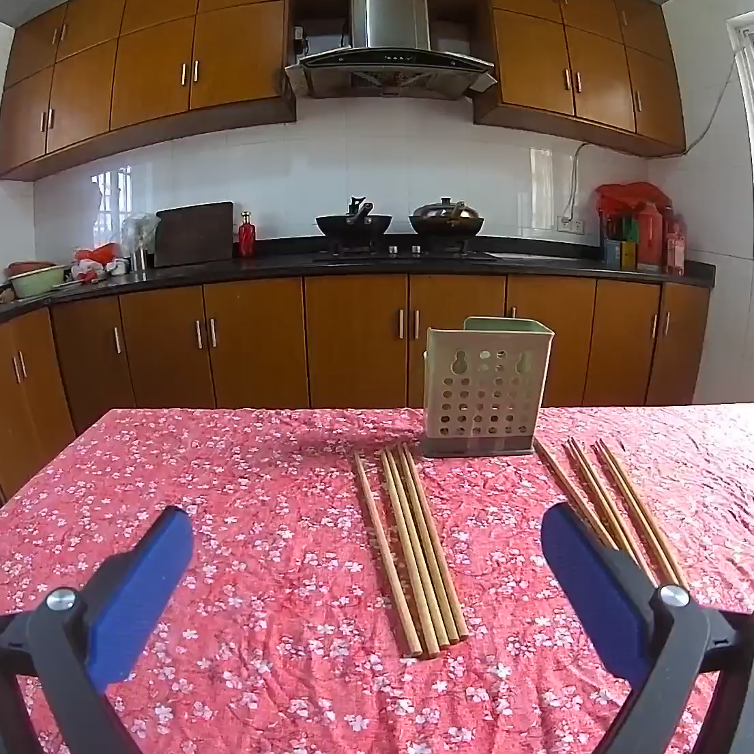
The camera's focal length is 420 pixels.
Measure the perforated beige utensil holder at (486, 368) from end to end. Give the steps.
Real span ≈ 15.0 cm
Endpoints: (484, 454), (490, 317)
Apparent span = √((490 - 484)² + (454 - 317)²) = 137 px
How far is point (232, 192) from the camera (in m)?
1.771
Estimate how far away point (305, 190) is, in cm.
179.2
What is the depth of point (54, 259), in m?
1.790
